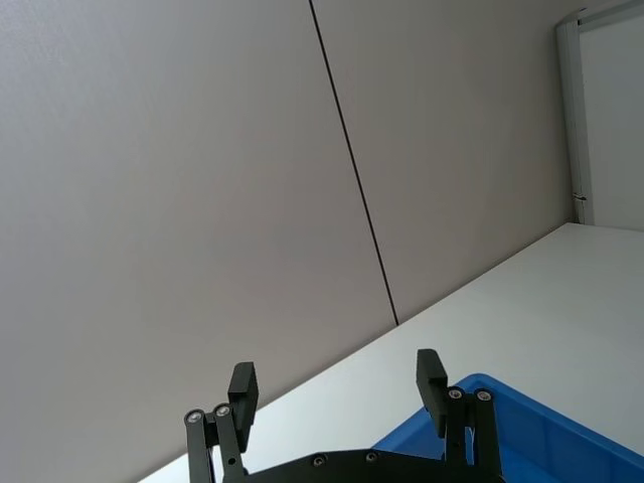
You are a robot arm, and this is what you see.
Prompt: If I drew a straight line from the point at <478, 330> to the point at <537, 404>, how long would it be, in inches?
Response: I'd say 8.9 inches.

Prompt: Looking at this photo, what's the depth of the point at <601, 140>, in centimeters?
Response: Somewhere near 65.6 centimeters.

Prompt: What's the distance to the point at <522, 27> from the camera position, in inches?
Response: About 25.2 inches.

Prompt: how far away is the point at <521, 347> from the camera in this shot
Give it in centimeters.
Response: I'd say 48.3 centimeters.

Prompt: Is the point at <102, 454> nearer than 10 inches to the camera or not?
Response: nope

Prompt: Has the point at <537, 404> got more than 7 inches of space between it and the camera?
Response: yep

